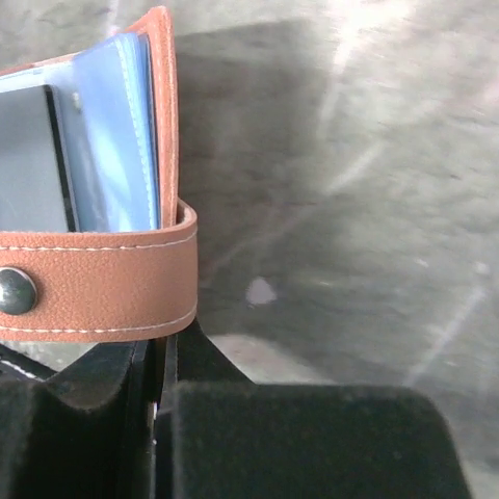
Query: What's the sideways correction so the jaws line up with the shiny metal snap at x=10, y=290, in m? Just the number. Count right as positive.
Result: -0.026
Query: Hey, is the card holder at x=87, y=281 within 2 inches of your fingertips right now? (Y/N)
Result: N
